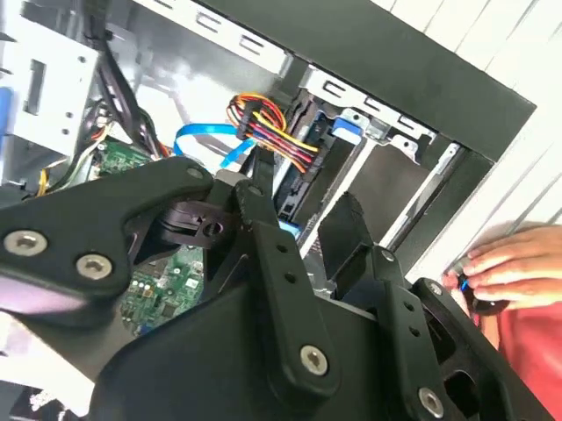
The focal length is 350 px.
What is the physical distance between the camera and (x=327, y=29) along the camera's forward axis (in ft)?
0.54

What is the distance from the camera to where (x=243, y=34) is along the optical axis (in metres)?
0.17

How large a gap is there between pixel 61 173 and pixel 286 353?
37.2 centimetres

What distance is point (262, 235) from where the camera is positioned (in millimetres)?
89

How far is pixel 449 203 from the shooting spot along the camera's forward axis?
0.685 ft

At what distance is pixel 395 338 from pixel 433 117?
14.5 centimetres

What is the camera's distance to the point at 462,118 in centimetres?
18.6

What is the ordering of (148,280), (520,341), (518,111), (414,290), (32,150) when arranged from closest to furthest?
(414,290) → (518,111) → (32,150) → (148,280) → (520,341)

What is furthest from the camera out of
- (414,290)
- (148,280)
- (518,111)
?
(148,280)

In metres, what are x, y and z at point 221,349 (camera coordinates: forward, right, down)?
(0.064, -0.011, 0.026)

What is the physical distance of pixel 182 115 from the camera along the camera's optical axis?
0.34m

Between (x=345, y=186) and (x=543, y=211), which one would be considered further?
(x=543, y=211)

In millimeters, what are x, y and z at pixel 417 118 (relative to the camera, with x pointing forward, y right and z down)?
(186, 74, -48)

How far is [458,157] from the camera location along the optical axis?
20.0 cm

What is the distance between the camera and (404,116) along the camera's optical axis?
0.19 metres

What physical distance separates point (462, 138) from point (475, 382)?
0.14 metres

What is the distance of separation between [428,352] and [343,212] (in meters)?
0.07

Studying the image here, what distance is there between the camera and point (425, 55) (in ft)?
0.56

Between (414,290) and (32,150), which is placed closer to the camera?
(414,290)

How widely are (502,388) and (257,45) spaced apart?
16.2cm

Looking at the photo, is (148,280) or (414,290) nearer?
(414,290)

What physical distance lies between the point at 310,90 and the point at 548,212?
40.4 centimetres

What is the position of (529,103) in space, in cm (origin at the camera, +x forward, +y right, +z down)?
(18.4, 13.4, -5.7)
